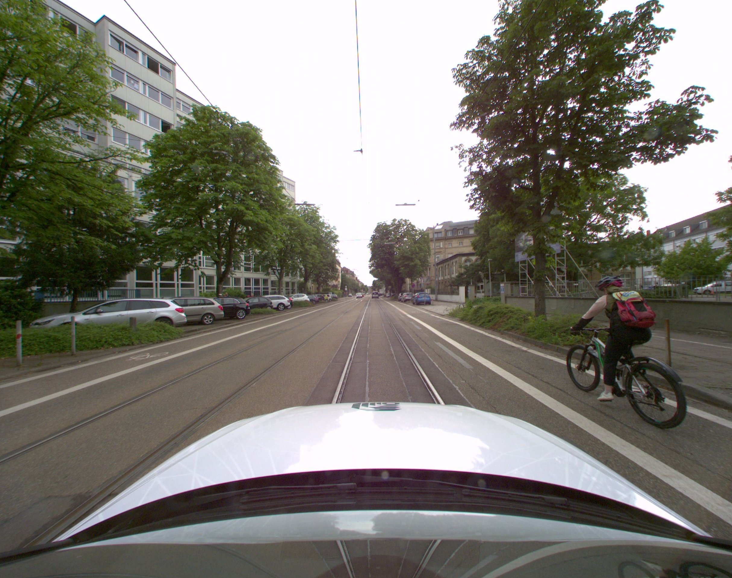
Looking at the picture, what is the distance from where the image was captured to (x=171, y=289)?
88.9ft

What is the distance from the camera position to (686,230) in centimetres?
6953

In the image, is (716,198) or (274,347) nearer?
(274,347)

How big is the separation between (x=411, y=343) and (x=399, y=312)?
45.2 ft

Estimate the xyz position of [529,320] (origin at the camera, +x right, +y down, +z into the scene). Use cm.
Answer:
(621, 119, 1085)

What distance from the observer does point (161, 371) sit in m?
6.08

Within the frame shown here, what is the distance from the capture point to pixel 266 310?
75.6 feet

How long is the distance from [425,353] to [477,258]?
48026mm

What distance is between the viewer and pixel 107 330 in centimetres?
961

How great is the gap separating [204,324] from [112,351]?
6923 mm

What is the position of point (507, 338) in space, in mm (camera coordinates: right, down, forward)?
(4717, 1619, 9526)

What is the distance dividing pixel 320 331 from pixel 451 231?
74.2 meters

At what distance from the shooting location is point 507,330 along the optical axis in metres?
10.8

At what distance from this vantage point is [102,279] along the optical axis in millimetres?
16322

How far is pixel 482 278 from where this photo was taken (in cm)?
5065

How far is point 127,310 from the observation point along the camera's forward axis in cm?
1166

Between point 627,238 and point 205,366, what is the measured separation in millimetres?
41532

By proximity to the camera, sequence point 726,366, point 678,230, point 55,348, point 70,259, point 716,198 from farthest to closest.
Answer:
point 678,230 > point 716,198 > point 70,259 > point 55,348 > point 726,366

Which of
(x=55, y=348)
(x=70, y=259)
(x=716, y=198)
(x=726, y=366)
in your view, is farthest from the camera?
(x=716, y=198)

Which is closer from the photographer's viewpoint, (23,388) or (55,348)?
(23,388)

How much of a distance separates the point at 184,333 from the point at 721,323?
17890 mm

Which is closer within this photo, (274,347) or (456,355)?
(456,355)

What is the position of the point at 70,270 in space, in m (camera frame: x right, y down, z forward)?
(-13.70, -0.86, 13.91)
